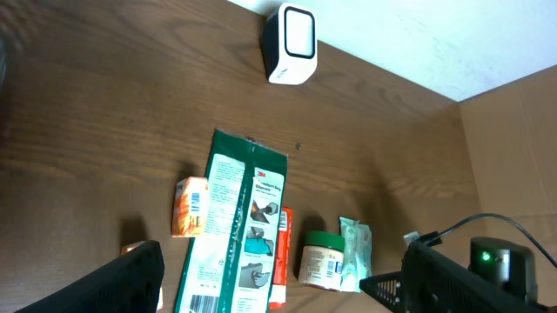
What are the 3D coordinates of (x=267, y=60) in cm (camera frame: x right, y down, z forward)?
(-2.4, -18.1, 52.8)

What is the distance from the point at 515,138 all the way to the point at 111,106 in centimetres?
108.6

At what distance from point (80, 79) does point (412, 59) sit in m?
0.741

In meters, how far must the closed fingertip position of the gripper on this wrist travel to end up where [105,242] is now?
0.325

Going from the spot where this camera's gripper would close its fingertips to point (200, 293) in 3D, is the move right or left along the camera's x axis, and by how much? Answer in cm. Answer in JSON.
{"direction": "left", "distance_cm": 10.4}

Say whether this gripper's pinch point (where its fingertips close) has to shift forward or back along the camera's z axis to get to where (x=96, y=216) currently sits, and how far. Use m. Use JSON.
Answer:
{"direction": "forward", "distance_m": 0.241}

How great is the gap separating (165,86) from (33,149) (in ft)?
0.589

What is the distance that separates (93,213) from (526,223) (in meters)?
1.091

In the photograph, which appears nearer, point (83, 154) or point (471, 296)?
point (471, 296)

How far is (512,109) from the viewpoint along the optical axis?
0.891m

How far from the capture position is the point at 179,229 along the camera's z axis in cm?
34.9

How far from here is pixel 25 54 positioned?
0.334 metres

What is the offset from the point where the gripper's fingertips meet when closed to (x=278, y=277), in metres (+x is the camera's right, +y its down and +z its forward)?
(-0.002, 0.155, 0.346)

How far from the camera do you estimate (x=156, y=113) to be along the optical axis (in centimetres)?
40.5

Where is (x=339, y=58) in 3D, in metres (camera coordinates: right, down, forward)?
(0.142, -0.236, 0.677)

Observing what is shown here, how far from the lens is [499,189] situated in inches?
35.39

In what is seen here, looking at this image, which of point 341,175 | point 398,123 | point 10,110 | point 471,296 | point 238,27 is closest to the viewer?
point 471,296

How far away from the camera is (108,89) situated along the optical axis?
1.233 feet

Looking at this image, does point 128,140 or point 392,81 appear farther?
point 392,81

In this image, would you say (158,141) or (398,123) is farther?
(398,123)

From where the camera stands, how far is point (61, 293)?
2.39 inches

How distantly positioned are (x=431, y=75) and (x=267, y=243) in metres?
0.717

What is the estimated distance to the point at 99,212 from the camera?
339 millimetres

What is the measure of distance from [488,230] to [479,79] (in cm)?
48.4

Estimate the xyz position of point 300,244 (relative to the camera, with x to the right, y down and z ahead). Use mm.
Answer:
(35, 152, 490)

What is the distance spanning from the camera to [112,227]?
34.3 centimetres

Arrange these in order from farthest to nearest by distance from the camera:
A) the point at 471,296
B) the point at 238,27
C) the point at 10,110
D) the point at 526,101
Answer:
the point at 526,101 → the point at 238,27 → the point at 10,110 → the point at 471,296
